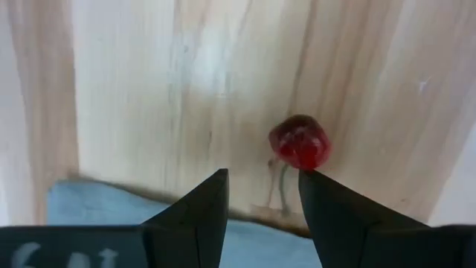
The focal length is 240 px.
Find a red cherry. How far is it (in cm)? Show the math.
Location: (300, 142)
Opposite edges: (285, 121), (316, 167)
Apparent size = √((316 − 285)² + (167 − 121)²) = 55 px
True size ≈ 2.4 cm
Distance from the camera = focal length × true size ÷ apparent size = 240 × 2.4 ÷ 55 = 10.5 cm
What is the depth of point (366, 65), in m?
0.10
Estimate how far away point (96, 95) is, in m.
0.11
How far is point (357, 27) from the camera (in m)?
0.09
